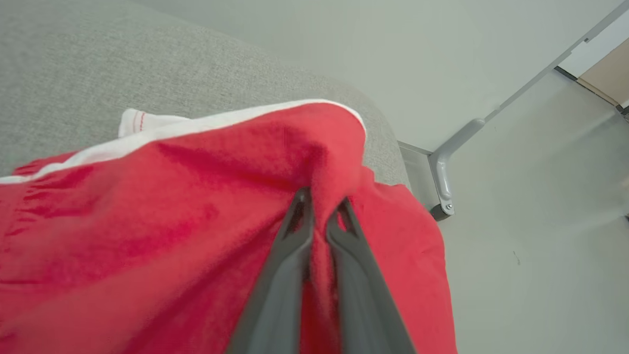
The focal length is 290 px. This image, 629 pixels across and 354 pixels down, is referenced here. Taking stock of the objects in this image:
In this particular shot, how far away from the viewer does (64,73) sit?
194 mm

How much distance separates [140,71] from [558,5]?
28.33 inches

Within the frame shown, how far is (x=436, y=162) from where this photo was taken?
0.872 metres

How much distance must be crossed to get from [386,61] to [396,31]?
68mm

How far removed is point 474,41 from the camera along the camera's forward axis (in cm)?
60.5

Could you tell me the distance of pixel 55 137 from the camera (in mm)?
168

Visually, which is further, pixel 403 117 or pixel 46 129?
pixel 403 117

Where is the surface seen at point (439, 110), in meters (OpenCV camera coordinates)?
(0.319, -0.169, 0.756)

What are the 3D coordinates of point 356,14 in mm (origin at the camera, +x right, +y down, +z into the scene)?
(81, -311, 559)

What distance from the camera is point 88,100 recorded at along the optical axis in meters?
0.192

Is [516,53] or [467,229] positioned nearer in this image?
[516,53]

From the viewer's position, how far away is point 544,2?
0.538 meters

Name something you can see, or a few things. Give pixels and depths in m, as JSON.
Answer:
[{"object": "metal leg", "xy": [440, 171], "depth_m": 0.866}]

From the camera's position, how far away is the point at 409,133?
823 millimetres

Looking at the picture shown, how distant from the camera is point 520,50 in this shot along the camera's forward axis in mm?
621

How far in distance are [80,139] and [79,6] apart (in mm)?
157

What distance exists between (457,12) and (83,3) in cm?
59.3

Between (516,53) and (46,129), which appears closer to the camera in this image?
(46,129)
